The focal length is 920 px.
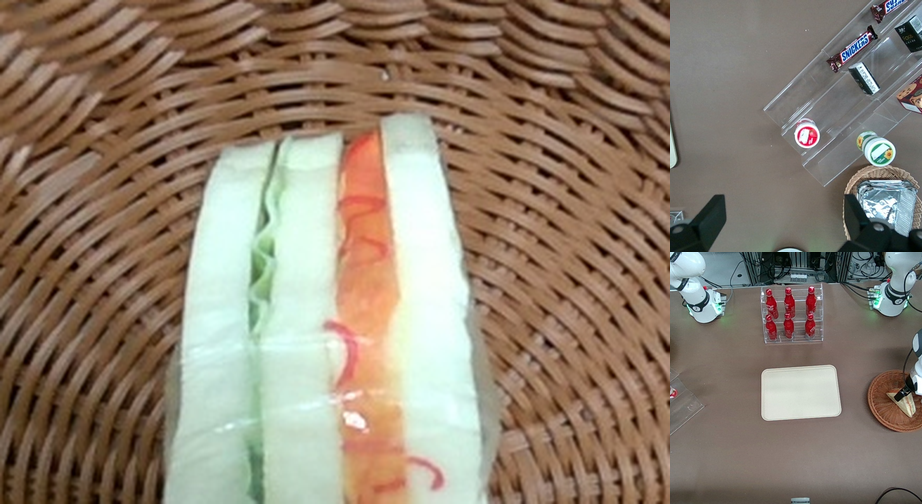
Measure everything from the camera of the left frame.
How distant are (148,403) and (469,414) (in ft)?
0.337

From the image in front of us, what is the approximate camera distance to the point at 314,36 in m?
0.215

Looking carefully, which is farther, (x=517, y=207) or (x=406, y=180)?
(x=517, y=207)

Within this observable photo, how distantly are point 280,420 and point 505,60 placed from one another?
117mm

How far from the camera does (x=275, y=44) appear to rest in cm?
21.7

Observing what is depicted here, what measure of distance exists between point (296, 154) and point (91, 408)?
83 mm

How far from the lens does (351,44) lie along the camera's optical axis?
8.57 inches

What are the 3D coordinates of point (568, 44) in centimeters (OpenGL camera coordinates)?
(5.1, 4.5, -20.4)

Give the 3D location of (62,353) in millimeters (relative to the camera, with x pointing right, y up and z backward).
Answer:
(-63, -24, -215)

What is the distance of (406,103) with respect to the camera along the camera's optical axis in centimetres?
21.5

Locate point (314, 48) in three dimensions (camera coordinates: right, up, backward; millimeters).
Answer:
(-5, 46, -216)

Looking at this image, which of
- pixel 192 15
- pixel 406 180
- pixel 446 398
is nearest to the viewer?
pixel 446 398

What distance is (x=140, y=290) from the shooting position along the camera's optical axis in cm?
21.7

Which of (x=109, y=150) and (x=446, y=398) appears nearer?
(x=446, y=398)

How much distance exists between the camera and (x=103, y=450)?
0.706 feet

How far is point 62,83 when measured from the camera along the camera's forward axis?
0.205 metres

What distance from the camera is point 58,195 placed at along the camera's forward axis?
21.6cm

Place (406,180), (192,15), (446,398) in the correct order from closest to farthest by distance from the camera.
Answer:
1. (446,398)
2. (406,180)
3. (192,15)

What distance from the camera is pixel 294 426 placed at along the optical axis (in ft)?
0.447

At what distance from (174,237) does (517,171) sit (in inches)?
3.18

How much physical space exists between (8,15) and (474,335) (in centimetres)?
11.1

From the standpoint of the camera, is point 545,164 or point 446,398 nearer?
point 446,398

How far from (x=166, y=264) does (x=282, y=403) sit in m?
0.084
